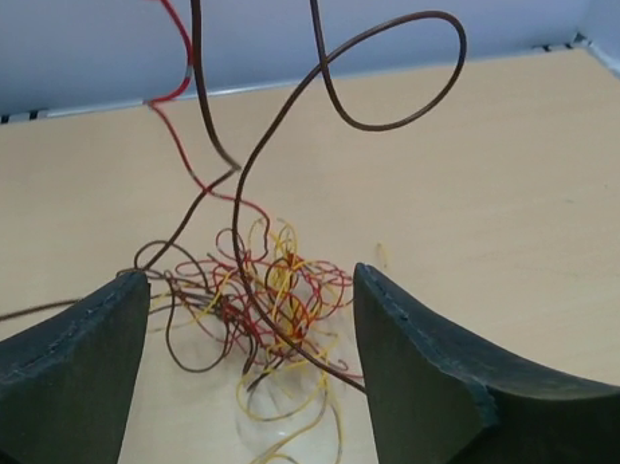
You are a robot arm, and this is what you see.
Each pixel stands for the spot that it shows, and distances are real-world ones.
The Euclidean distance from the spot at (69, 346) to the spot at (193, 225) measures 35 centimetres.
Straight-line distance, the spot at (332, 208) to the spot at (74, 169): 24 centimetres.
Seen from the camera, the spot at (74, 169) lies at a depth of 47 centimetres.
